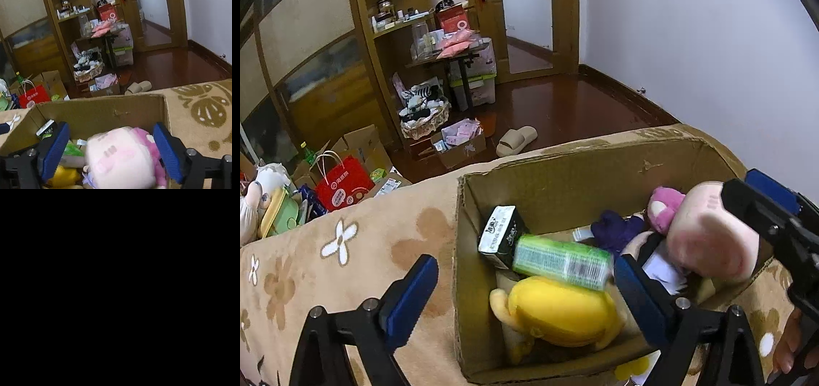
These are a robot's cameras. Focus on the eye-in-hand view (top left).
<question>What's the length of the vector from the box at (103, 108) to the surface at (128, 97)? Roughly is fine.</question>
<answer>47 millimetres</answer>
<question>Depth reading at the box at (103, 108)? Roughly is fine.</question>
<answer>219 millimetres</answer>
<question>how far is the surface at (15, 103) from the surface at (151, 10) in real life
Roughly is fine.</question>
<answer>1862 millimetres</answer>
